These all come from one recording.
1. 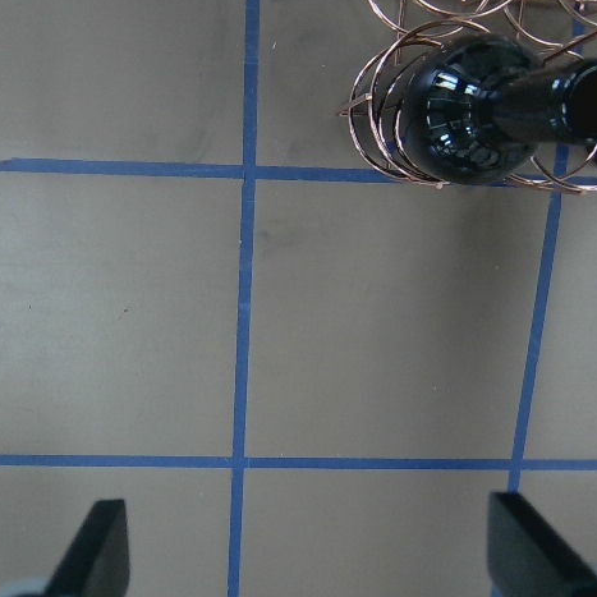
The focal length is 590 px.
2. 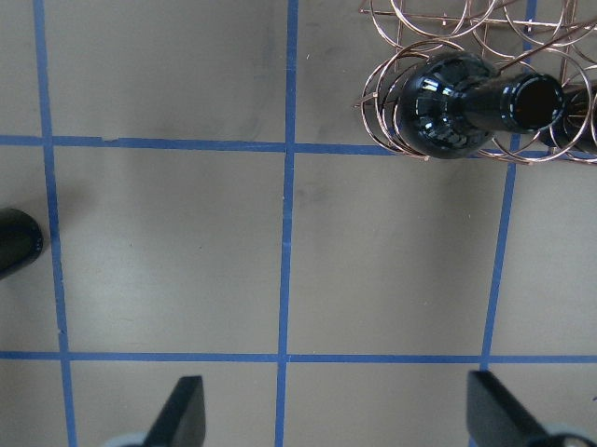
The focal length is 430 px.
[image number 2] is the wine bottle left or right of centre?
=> Left.
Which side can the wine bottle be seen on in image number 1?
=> Right.
